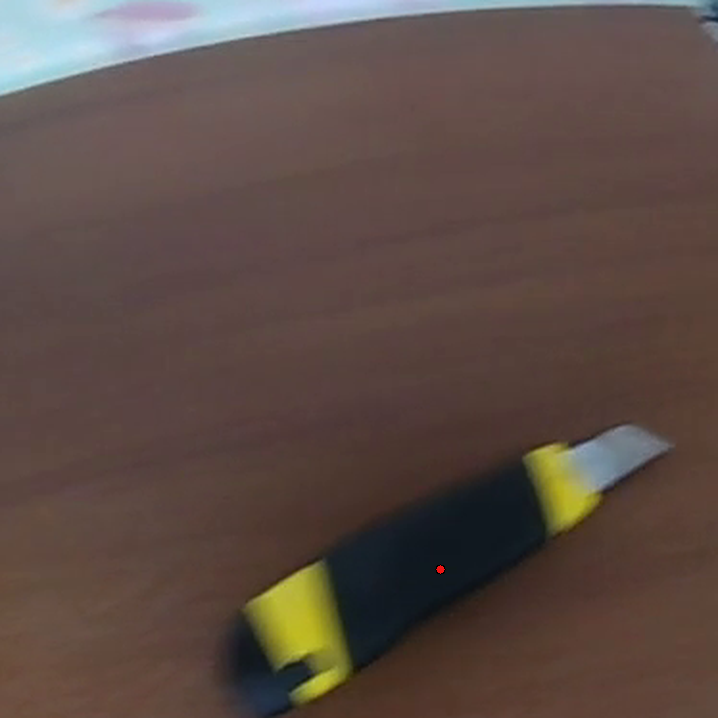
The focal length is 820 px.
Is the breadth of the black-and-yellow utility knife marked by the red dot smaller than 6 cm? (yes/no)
yes
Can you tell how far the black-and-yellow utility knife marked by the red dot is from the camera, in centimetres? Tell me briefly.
26.4 cm or so.
